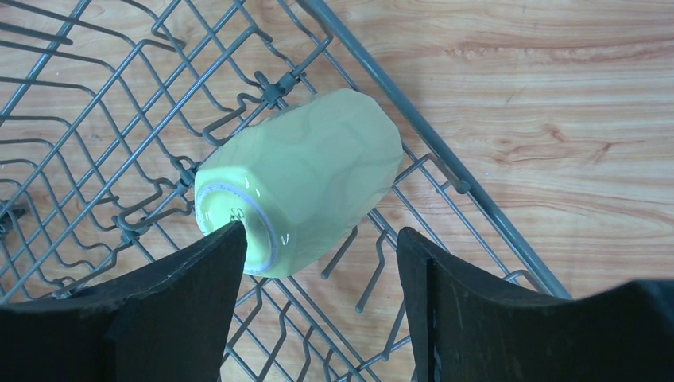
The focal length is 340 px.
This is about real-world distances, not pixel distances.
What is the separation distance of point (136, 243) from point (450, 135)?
1.016 feet

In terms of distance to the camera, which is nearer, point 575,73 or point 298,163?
point 298,163

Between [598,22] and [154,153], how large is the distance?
387 mm

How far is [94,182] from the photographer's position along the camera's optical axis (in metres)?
0.348

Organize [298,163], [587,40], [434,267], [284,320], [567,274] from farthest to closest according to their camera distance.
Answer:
[284,320], [567,274], [587,40], [298,163], [434,267]

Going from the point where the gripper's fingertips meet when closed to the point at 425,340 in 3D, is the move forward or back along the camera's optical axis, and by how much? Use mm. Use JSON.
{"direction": "back", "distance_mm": 50}

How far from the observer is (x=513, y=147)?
27.3 cm

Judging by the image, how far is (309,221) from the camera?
0.151 meters

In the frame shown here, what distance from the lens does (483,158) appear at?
0.278 metres

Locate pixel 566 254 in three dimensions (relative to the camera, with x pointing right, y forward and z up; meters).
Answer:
(0.193, 0.280, -0.054)

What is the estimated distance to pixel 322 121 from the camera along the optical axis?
172mm

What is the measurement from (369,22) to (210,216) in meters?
0.207

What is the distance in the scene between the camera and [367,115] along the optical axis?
186 millimetres

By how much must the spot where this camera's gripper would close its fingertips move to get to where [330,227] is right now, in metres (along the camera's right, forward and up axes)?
(0.004, 0.013, 0.000)

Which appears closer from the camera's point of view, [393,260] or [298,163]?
[298,163]

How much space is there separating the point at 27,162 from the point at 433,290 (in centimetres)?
43.7

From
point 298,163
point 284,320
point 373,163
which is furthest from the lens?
point 284,320

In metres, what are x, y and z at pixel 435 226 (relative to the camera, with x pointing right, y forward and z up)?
(0.089, 0.295, -0.032)

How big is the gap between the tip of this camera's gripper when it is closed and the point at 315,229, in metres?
0.006

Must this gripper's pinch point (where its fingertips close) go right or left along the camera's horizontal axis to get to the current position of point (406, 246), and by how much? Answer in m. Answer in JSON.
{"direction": "right", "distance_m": 0.033}

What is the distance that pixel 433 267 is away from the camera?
0.309ft

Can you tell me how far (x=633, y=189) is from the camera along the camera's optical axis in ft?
0.862

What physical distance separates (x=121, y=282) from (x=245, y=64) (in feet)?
0.832

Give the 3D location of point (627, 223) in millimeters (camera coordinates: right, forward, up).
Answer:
(234, 268, -27)

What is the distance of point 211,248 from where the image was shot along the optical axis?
11.1cm

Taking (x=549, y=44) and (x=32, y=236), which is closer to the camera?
(x=549, y=44)

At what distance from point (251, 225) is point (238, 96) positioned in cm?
17.9
